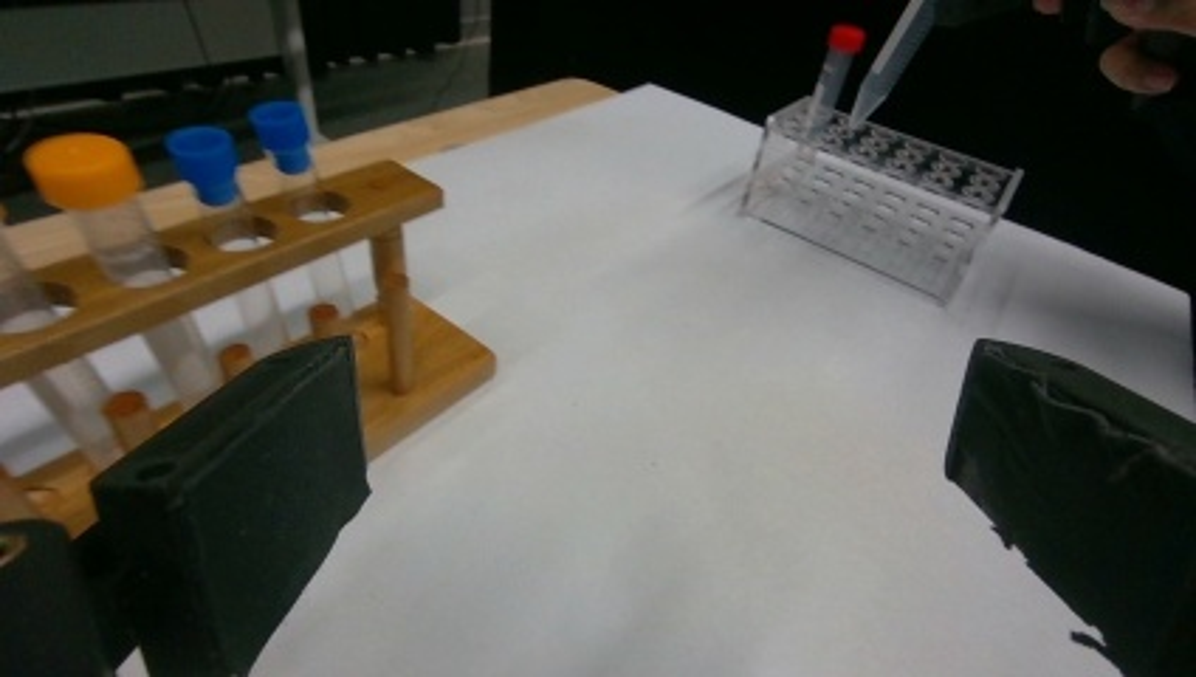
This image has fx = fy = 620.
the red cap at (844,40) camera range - 40 centimetres
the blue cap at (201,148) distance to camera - 18 centimetres
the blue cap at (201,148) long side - 2 centimetres
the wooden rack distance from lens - 27 centimetres
